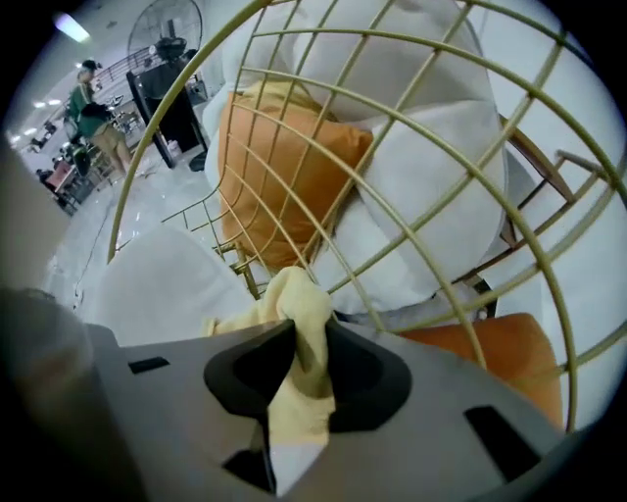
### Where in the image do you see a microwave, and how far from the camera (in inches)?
I'd need a view that shows the microwave, and this one doesn't.

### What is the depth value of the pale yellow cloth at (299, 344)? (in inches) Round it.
4 in

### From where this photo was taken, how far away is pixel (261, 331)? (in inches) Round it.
3 in

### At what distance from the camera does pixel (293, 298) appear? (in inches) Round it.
4 in

